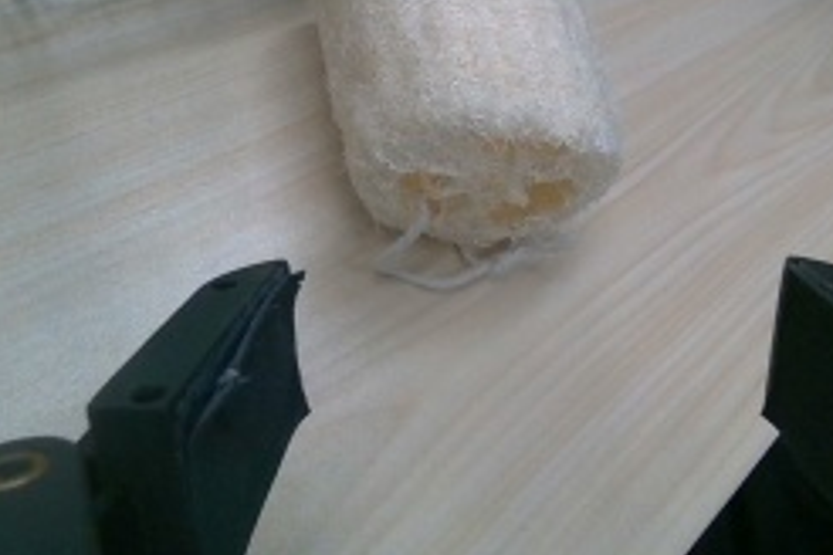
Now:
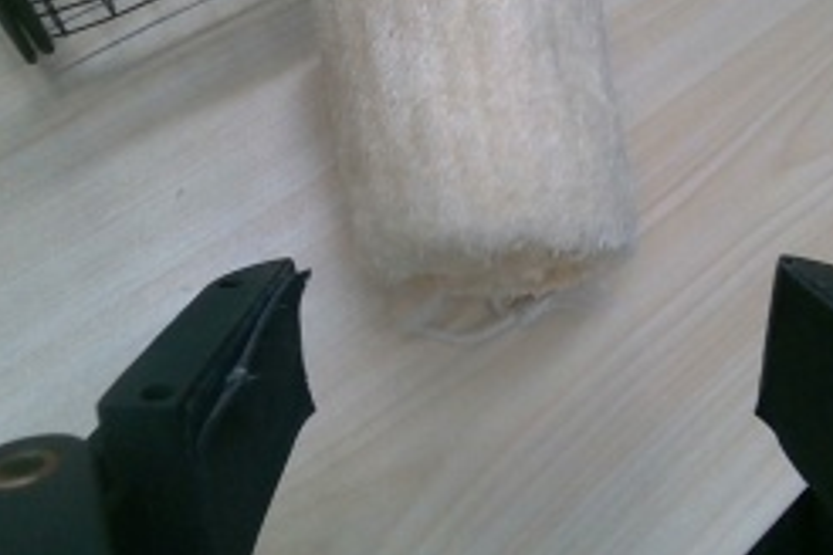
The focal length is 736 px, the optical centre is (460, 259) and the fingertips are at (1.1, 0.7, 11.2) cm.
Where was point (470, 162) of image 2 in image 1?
[481, 50]
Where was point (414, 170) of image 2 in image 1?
[426, 58]
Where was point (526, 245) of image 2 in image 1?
[532, 132]
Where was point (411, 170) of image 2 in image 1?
[422, 58]
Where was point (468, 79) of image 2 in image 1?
out of view
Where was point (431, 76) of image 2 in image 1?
out of view
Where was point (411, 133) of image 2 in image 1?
[422, 27]
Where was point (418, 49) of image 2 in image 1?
out of view
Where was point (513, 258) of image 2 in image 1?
[514, 153]
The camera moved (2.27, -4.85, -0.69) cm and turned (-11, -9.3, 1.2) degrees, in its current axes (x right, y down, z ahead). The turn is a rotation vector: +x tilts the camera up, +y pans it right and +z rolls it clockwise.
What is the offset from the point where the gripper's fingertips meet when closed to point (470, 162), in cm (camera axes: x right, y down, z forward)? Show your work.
Same point in image 1: (481, 50)
Lens distortion: small
With the camera's turn undone = (481, 50) rotated by (11, 9.3, -1.2) degrees = (603, -121)
Disparity in y = -121 - 162 = -283 px
Pixels from centre = -121 - 259 = -380 px
Depth = (focal length × move down - pixels from centre × move ahead) / disparity = (736 × (-4.85) - (-380) × (-0.69)) / (-283) = (-3569.6 - 262.2) / (-283) = -3831.8 / (-283) = 13.5 cm
Right of the camera = (x - centre x) × depth / focal length = (470 - 460) × 13.5 / 736 = 0.2 cm
Down from the camera = (y - centre y) × depth / focal length = (162 - 259) × 13.5 / 736 = -1.8 cm
From the fingertips = (right, down, depth) - fingertips = (0.2, -1.8, 13.5) - (1.1, 0.7, 11.2) = (-0.9, -2.5, 2.3) cm
Would the fingertips close on that exact spot? no
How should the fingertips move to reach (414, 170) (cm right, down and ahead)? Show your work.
Same point in image 1: (426, 58)
Lens distortion: small
With the camera's turn undone = (426, 58) rotated by (11, 9.3, -1.2) degrees = (542, -107)
Disparity in y = -107 - 170 = -277 px
Pixels from centre = -107 - 259 = -366 px
Depth = (focal length × move down - pixels from centre × move ahead) / disparity = (736 × (-4.85) - (-366) × (-0.69)) / (-277) = (-3569.6 - 252.54) / (-277) = -3822.14 / (-277) = 13.8 cm
Right of the camera = (x - centre x) × depth / focal length = (414 - 460) × 13.8 / 736 = -0.9 cm
Down from the camera = (y - centre y) × depth / focal length = (170 - 259) × 13.8 / 736 = -1.7 cm
From the fingertips = (right, down, depth) - fingertips = (-0.9, -1.7, 13.8) - (1.1, 0.7, 11.2) = (-2.0, -2.4, 2.6) cm
Would the fingertips close on that exact spot? no
